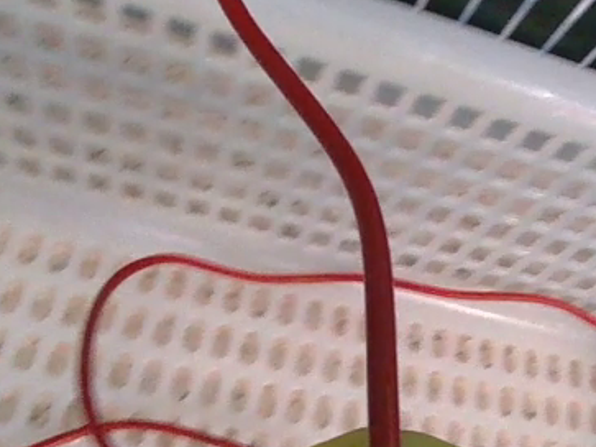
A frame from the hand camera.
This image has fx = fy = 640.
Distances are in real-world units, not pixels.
- the spot at pixel x=389, y=89 to the spot at pixel x=255, y=299 straight line: 9.3cm
- the spot at pixel x=399, y=97 distance from lens: 16.2cm
- point-to-point distance the spot at pixel x=63, y=165–the spot at pixel x=440, y=150: 11.6cm
